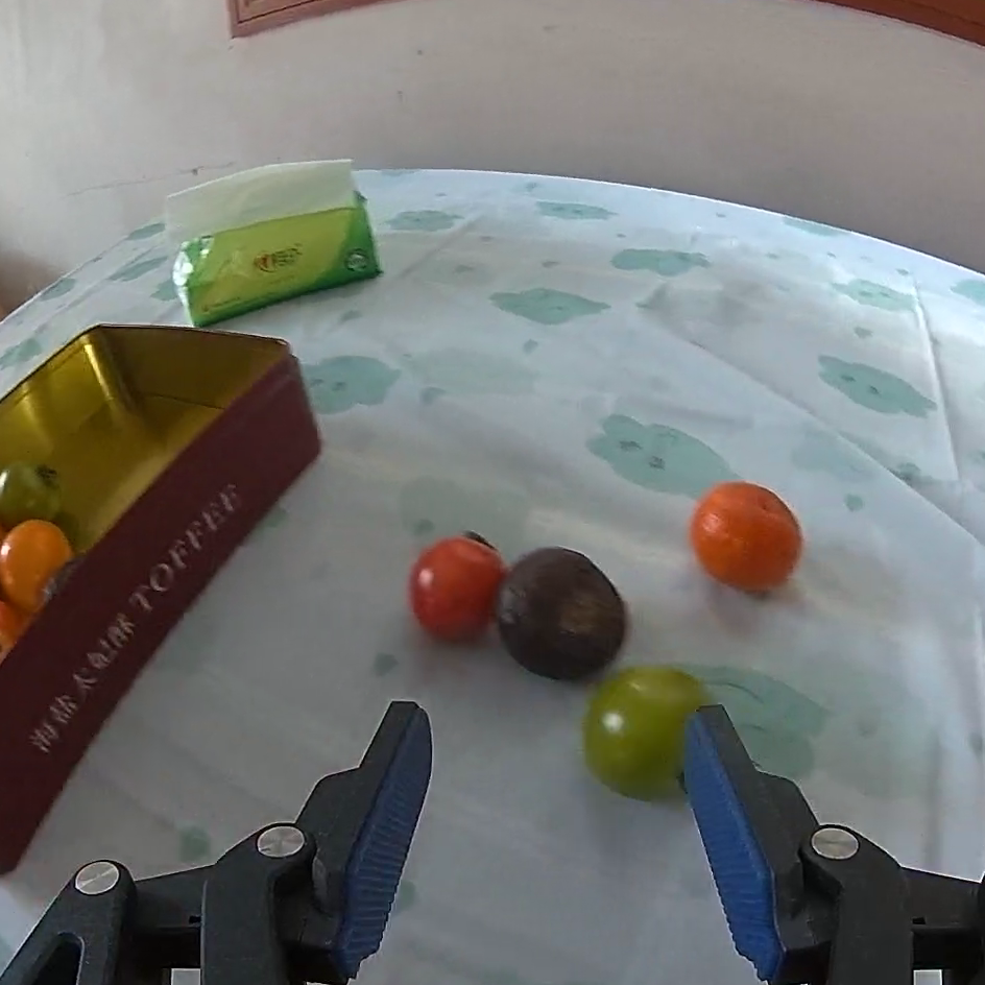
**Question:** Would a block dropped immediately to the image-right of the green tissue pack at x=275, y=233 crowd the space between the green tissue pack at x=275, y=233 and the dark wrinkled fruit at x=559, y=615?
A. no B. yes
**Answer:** B.

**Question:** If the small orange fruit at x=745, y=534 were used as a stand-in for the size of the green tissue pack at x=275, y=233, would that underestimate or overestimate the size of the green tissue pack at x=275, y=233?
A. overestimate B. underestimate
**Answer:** B.

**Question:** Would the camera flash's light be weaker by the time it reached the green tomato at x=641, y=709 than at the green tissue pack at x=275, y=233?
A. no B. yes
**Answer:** A.

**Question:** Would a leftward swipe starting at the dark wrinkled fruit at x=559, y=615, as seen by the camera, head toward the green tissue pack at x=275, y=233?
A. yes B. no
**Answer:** A.

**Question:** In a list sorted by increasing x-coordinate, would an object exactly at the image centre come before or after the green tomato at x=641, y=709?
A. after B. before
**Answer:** B.

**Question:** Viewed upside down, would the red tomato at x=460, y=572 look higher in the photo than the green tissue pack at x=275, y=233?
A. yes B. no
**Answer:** A.

